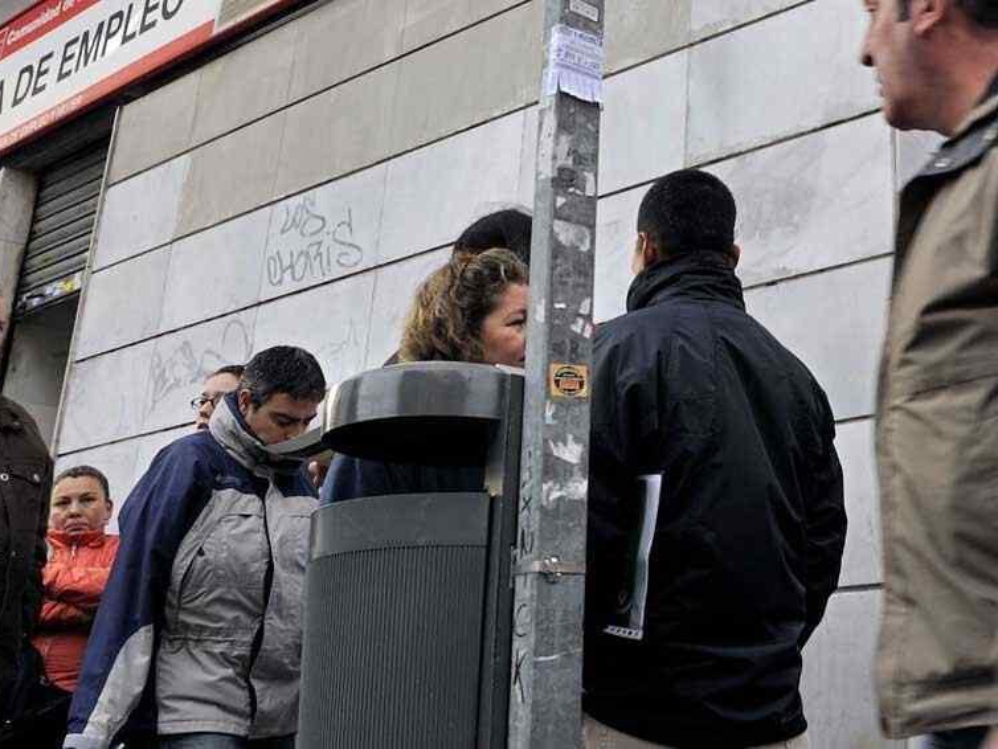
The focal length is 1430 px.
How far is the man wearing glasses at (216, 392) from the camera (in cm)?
522.7
